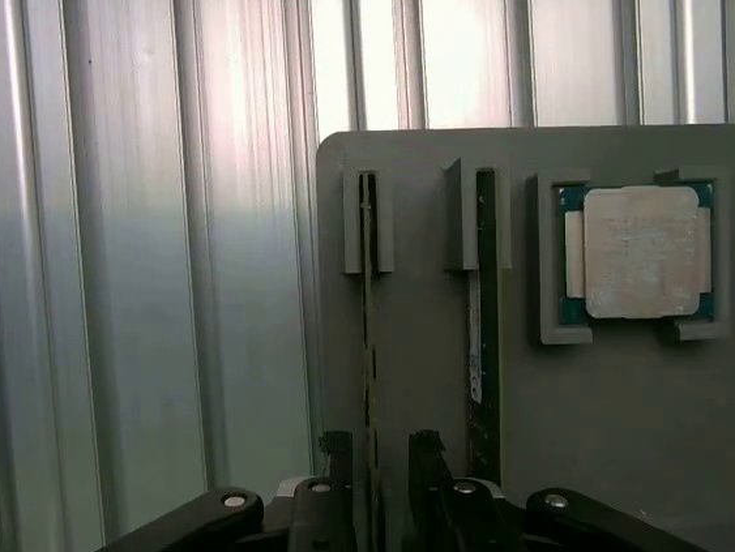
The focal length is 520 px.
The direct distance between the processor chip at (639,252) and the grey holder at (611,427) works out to 2.5 inches.
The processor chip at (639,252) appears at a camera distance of 6.6 inches.
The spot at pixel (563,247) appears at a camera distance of 6.7 inches.
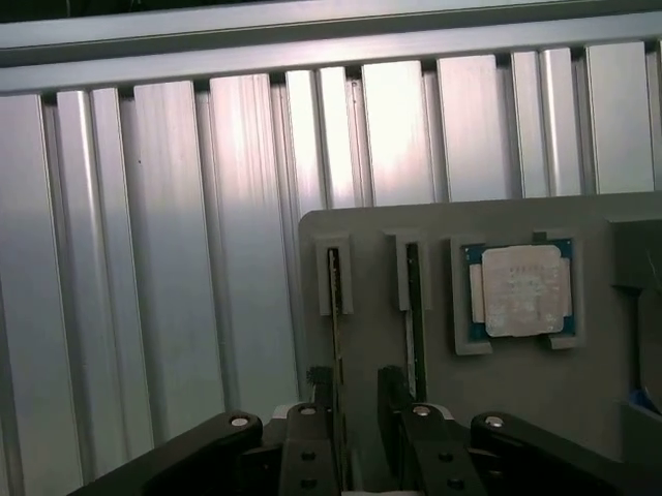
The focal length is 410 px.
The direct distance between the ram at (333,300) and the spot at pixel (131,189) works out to 4.8 inches.
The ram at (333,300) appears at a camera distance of 7.1 inches.
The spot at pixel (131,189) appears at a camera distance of 8.3 inches.
